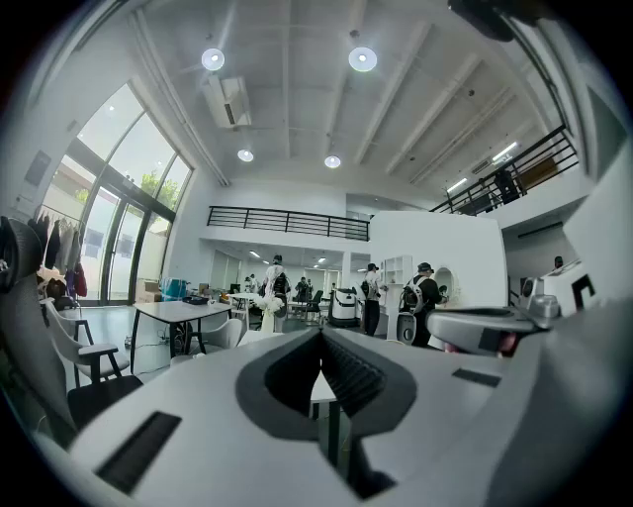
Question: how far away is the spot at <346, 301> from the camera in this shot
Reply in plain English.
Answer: That's 388cm.

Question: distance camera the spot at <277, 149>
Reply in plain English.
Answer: Maybe 484cm.

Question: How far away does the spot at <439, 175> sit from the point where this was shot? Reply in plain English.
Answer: It's roughly 511cm from the lens.

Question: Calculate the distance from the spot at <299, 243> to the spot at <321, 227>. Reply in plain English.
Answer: Close to 101cm.

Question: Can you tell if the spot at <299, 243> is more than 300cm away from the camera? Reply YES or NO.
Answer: YES.

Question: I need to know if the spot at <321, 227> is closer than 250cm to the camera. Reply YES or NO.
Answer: NO.

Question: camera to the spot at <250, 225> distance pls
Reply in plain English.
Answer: The camera is 493cm from the spot at <250, 225>.

